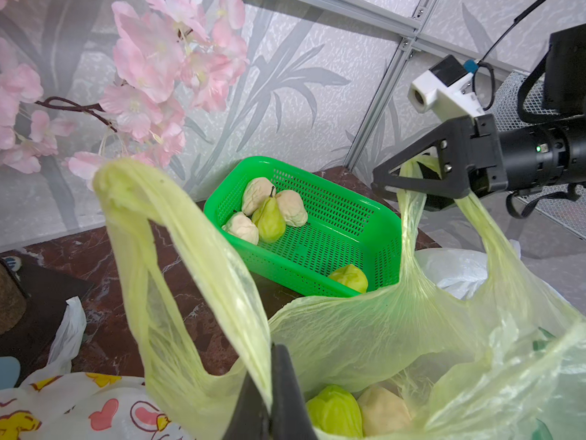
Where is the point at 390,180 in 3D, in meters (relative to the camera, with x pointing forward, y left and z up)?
(0.262, -0.099, 0.037)

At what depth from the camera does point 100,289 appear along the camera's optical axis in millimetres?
351

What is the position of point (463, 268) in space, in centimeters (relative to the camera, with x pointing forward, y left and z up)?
(41.6, -26.7, -7.2)

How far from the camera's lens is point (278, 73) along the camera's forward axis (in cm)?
52.1

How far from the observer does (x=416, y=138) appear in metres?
0.76

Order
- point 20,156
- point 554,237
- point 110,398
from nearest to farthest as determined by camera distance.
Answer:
1. point 20,156
2. point 110,398
3. point 554,237

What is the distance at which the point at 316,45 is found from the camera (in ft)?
1.76

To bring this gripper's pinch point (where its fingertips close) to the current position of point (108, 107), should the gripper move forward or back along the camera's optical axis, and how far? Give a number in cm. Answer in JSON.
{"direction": "forward", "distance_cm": 6.5}

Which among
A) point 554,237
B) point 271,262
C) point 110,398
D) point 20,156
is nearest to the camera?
point 20,156

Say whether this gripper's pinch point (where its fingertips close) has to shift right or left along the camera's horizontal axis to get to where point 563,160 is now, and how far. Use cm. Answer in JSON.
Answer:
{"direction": "right", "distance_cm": 24.9}

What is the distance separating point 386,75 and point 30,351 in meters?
0.93

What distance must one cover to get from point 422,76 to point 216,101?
235 mm

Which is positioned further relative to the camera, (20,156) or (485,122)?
(485,122)

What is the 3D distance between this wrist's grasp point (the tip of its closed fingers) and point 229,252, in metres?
0.04

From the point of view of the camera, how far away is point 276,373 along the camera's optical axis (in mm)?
77

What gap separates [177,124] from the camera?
0.22 m

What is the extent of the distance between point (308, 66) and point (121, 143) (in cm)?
47.6

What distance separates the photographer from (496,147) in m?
0.24

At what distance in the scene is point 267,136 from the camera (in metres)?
0.61

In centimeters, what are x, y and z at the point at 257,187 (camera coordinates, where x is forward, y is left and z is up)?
(52.7, 7.9, 6.5)

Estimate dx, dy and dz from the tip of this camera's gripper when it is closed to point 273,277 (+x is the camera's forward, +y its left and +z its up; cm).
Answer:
(34.1, 2.9, -4.6)

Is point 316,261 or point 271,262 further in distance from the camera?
point 316,261

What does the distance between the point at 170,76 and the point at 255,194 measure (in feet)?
1.22

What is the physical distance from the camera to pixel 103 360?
29.6 cm

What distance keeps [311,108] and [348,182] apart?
0.866 ft

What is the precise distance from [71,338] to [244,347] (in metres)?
0.35

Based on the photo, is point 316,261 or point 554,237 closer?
point 316,261
